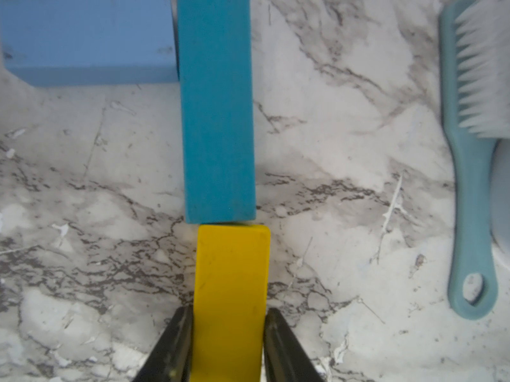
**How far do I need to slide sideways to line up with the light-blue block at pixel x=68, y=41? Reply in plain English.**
The sideways correction needed to align the end effector with the light-blue block at pixel x=68, y=41 is 5.7 cm to the left.

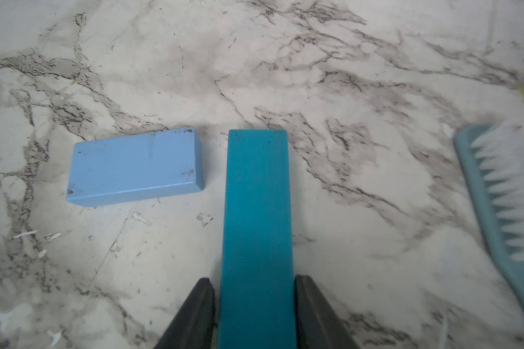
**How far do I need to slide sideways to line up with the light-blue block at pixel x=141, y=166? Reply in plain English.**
The sideways correction needed to align the end effector with the light-blue block at pixel x=141, y=166 is 5.0 cm to the left.

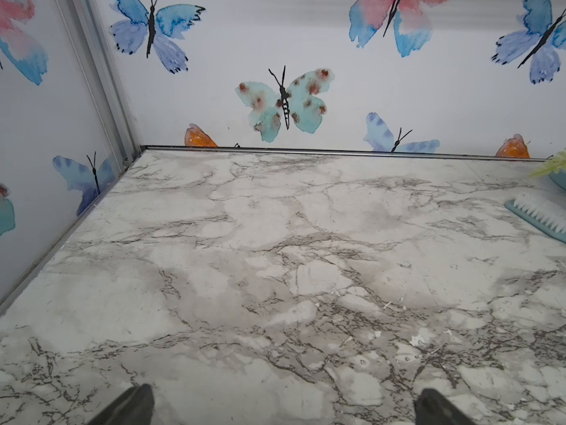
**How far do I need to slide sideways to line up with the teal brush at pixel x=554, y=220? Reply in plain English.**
The sideways correction needed to align the end effector with the teal brush at pixel x=554, y=220 is 30.6 cm to the right.

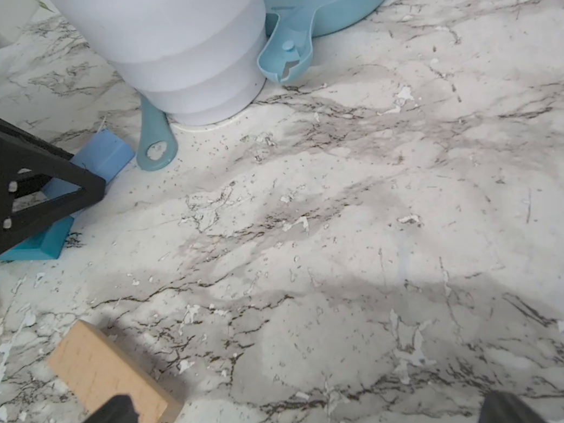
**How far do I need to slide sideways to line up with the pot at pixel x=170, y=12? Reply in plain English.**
The sideways correction needed to align the end effector with the pot at pixel x=170, y=12 is 7.0 cm to the left.

